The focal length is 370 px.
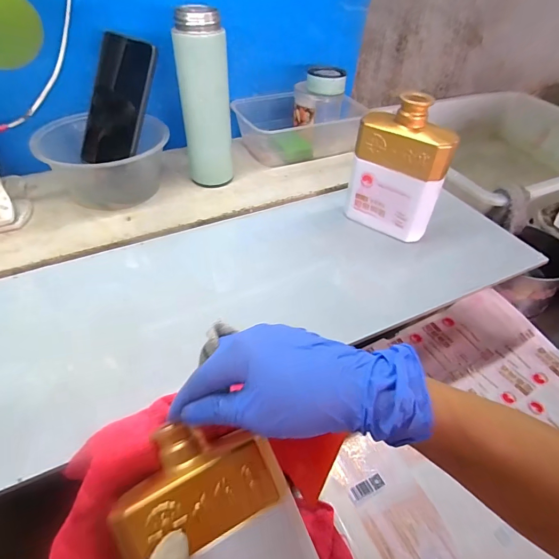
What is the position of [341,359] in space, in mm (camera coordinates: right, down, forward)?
(35, 45, 211)

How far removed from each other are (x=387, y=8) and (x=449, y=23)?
0.593 feet

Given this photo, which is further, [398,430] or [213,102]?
[213,102]

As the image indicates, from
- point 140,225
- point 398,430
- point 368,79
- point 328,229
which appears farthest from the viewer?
point 368,79

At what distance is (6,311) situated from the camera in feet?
1.27

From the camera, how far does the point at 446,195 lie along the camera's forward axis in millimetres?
557

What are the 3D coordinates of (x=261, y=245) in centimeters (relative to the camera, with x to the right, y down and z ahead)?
(-2.6, -4.9, 52.6)

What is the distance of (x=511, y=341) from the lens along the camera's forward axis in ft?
1.74

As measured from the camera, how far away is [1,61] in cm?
36.5

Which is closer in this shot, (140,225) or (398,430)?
(398,430)

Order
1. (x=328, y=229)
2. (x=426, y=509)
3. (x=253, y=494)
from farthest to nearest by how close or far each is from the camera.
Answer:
(x=328, y=229) → (x=426, y=509) → (x=253, y=494)

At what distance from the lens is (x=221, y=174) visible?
55.8cm

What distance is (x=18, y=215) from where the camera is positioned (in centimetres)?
46.6

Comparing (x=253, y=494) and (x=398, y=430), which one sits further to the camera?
(x=253, y=494)

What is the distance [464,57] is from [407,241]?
0.63 metres

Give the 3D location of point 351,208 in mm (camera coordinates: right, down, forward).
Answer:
(100, -98, 515)

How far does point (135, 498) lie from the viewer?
24.6 cm

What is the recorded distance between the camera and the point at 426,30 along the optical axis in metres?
0.74

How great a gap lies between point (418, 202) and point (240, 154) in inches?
12.46

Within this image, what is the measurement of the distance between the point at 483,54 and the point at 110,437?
1.06 meters

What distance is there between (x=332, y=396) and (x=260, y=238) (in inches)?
13.81

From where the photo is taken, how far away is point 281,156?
614 millimetres

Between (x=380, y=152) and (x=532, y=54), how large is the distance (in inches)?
31.26
